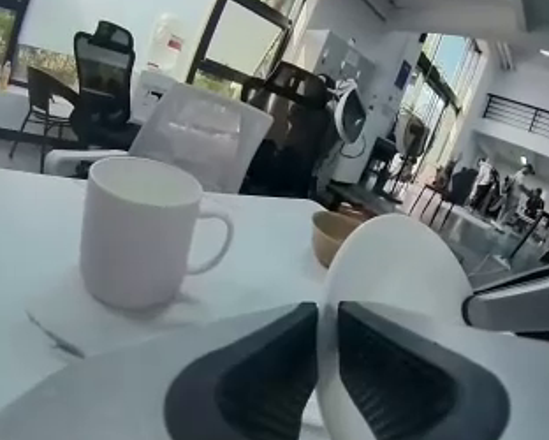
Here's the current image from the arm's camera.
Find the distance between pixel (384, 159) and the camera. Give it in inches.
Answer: 153.4 in
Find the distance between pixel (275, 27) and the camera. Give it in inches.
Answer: 102.1 in
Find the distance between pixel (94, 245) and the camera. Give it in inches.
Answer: 6.7 in
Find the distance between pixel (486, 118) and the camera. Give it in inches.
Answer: 139.8 in
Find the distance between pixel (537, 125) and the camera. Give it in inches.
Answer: 111.6 in
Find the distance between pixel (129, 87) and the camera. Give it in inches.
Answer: 68.6 in
